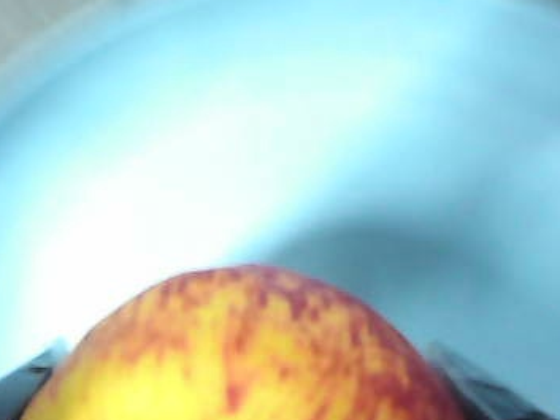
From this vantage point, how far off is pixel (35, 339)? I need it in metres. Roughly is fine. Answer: I'd say 0.17 m.
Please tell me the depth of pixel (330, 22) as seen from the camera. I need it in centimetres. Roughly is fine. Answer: I'd say 16 cm.
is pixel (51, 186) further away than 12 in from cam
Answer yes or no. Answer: no
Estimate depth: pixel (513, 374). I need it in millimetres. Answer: 159 mm or so.
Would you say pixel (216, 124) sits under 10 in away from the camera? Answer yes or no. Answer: yes
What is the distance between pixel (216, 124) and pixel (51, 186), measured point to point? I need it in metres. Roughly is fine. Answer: Around 0.04 m.
